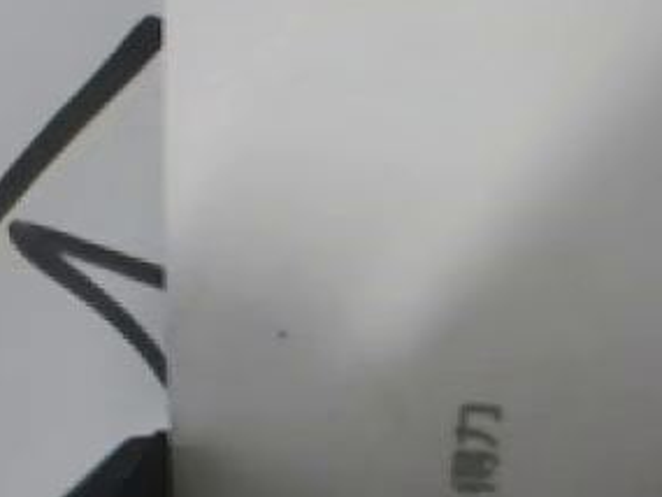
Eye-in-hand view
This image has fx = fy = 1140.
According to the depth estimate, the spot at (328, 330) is 11.1 centimetres from the camera.
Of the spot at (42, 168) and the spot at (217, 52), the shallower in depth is the spot at (217, 52).
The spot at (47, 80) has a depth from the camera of 17.9 centimetres.
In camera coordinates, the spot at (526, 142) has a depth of 10.6 centimetres.
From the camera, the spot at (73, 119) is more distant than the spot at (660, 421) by 7.2 centimetres.
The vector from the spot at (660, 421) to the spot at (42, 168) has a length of 10.9 centimetres.
